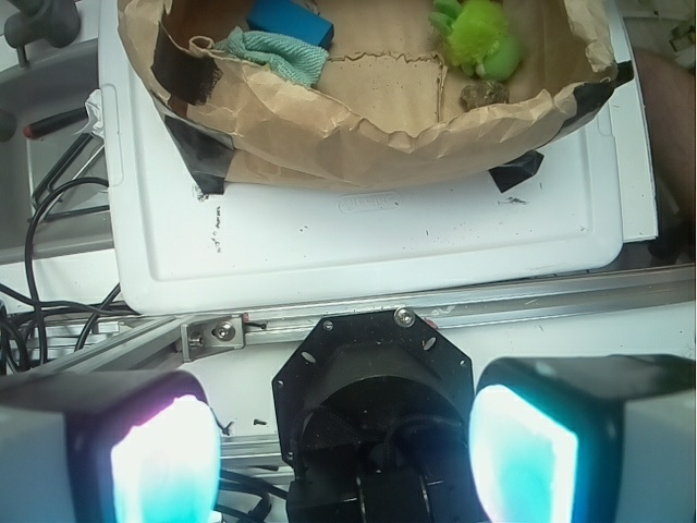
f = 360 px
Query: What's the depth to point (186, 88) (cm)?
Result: Estimated at 16.4 centimetres.
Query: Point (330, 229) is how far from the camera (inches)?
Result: The depth is 11.8 inches.
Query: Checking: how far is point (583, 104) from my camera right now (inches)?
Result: Its depth is about 6.1 inches.
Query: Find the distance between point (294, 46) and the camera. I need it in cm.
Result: Its depth is about 25.5 centimetres.
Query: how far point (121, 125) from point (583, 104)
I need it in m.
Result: 0.346 metres
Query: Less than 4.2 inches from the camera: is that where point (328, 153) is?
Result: No
